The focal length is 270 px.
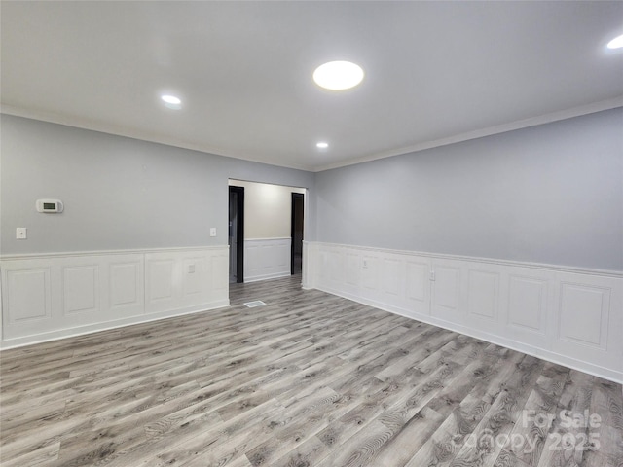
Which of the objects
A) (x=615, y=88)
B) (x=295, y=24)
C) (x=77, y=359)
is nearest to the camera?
(x=295, y=24)

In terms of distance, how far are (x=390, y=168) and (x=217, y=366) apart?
361 centimetres

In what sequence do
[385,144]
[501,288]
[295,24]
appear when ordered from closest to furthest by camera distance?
[295,24]
[501,288]
[385,144]

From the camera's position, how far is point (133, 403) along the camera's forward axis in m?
2.06

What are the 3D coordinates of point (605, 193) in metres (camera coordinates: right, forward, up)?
(2.77, 2.53, 0.38)

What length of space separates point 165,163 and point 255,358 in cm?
294

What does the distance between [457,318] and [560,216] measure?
64.8 inches

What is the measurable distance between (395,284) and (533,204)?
206 cm

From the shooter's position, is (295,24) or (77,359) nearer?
(295,24)

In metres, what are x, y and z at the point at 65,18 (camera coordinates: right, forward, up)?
(-1.43, 1.56, 1.25)

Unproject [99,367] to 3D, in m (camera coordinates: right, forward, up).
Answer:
(-2.02, 2.56, -1.28)

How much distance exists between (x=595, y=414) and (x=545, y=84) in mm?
2593

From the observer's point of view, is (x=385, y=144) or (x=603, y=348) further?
(x=385, y=144)

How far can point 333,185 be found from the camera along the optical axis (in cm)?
527

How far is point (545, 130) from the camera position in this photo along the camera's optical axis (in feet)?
9.32

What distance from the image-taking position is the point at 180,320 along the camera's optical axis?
377cm

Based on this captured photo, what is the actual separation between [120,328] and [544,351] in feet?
16.3

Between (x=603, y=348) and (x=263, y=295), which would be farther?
(x=263, y=295)

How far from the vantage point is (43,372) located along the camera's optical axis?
246cm

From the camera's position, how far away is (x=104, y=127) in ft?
10.9

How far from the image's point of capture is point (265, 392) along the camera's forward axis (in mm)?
2211

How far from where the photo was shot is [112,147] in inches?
135

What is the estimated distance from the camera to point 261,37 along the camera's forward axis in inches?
65.6
